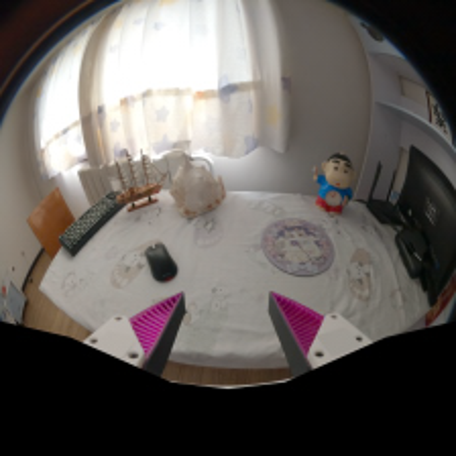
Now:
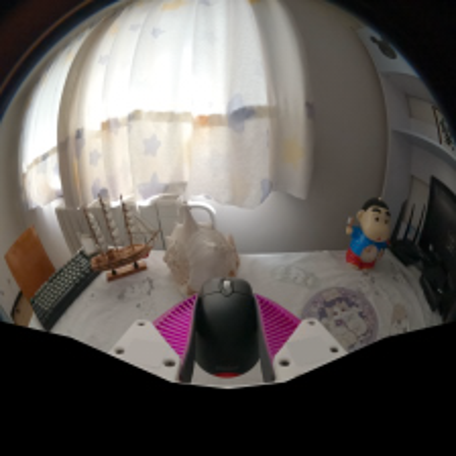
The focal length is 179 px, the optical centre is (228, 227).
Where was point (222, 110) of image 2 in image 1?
[215, 86]
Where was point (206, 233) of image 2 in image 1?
[198, 170]
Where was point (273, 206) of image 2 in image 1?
[260, 158]
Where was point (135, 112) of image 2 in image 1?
[148, 91]
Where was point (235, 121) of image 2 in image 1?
[223, 94]
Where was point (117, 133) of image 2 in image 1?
[133, 106]
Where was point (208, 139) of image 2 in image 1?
[204, 108]
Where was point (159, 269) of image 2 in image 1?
[166, 200]
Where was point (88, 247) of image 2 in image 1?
[115, 186]
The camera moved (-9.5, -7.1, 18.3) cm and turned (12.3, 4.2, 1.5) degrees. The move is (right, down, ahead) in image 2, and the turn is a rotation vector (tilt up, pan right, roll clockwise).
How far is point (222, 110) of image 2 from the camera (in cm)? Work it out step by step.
Same point in image 1: (215, 86)
Lens distortion: too large to triangulate
Depth ≈ 47.6 cm
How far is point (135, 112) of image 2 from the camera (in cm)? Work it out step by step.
Same point in image 1: (148, 91)
Lens distortion: too large to triangulate
Depth ≈ 46.2 cm
